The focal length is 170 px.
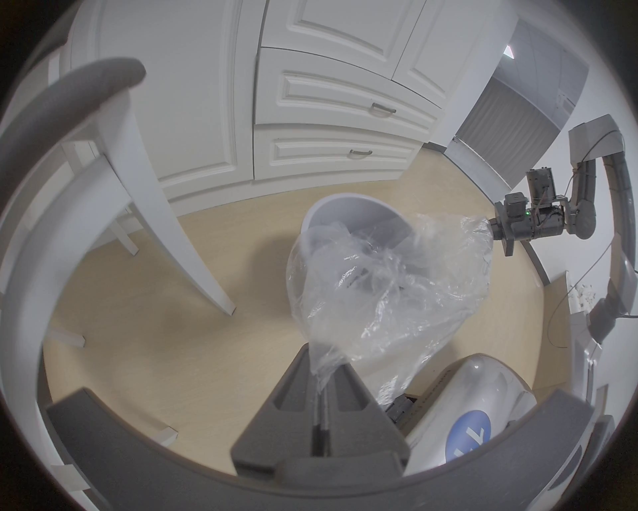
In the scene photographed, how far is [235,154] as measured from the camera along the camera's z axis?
396mm

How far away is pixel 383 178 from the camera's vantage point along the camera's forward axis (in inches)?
32.46

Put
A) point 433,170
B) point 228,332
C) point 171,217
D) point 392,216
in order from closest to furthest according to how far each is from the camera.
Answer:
point 171,217
point 392,216
point 228,332
point 433,170

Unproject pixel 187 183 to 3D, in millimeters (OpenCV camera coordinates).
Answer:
(-361, -201, 384)

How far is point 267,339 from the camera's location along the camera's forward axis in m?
0.359

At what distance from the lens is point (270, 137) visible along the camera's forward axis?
40.2cm

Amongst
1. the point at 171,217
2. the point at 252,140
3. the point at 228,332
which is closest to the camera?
the point at 171,217

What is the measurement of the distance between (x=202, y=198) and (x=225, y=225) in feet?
0.380

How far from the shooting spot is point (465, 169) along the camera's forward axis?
1.759 m

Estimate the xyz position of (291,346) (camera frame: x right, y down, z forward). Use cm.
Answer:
(-6.0, 20.6, 36.3)

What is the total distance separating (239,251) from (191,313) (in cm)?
20.4

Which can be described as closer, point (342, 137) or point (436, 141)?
point (342, 137)

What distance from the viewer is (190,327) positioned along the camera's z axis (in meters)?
0.323

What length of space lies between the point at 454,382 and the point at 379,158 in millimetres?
787

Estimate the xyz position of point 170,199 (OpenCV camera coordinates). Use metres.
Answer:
(-0.434, -0.166, 0.394)

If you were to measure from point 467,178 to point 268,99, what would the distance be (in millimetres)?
2337

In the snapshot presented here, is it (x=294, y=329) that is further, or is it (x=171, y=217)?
(x=294, y=329)

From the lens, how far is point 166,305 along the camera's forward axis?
12.99 inches

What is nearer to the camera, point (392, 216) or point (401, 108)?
point (392, 216)

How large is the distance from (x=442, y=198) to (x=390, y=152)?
585mm

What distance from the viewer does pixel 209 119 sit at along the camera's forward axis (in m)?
0.283

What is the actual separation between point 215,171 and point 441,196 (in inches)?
49.86

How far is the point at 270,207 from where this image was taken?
22.19 inches
